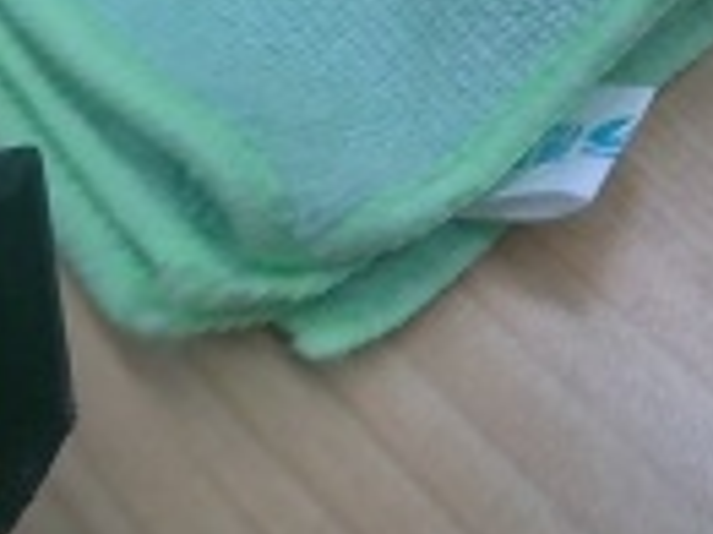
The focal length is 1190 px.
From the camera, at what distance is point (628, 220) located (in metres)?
0.146

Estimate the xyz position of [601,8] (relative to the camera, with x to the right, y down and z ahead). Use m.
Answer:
(0.028, -0.030, 0.132)

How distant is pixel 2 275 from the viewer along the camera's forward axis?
83 mm

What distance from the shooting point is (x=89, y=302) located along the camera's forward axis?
15.5 centimetres

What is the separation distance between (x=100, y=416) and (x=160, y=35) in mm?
46

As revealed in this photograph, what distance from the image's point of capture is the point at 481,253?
146mm

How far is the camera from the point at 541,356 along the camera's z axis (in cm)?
14.2

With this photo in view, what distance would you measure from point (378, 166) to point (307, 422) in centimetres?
3.2

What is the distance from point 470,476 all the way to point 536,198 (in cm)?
3.3

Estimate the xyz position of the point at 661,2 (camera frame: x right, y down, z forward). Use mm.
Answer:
(35, -30, 132)

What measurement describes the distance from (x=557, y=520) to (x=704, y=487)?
17mm

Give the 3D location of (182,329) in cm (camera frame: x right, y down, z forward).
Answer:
(-1.9, 0.7, 13.9)

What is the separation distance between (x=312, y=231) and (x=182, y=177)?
1.7 cm

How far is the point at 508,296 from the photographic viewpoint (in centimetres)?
14.5

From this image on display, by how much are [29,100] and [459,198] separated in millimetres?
56

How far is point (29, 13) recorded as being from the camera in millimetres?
149

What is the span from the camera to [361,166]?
136 mm

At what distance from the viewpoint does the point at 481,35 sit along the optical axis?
136 mm
